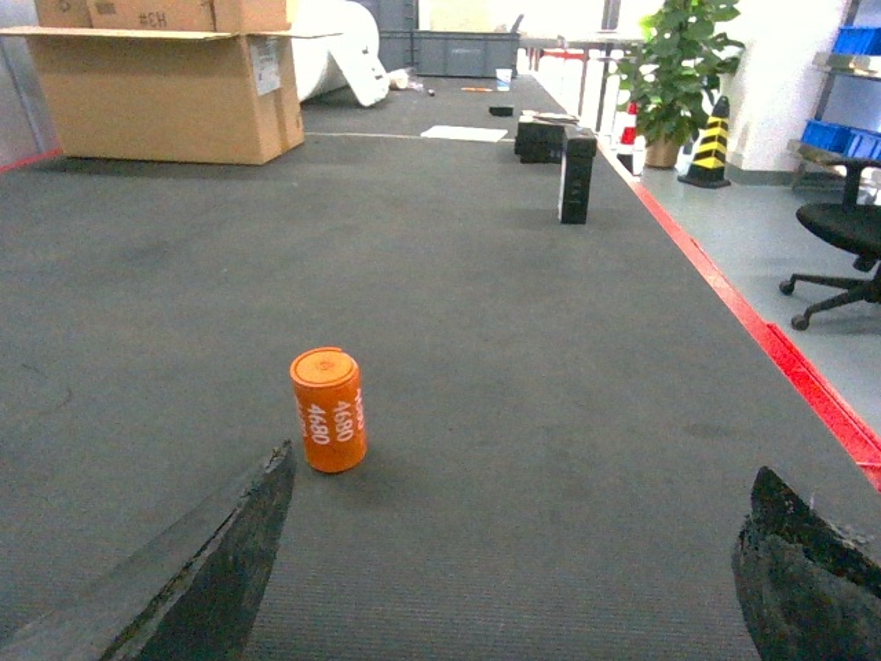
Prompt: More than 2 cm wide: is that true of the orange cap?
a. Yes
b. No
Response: a

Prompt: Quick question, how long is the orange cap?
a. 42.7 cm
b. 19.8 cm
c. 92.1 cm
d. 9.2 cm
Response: d

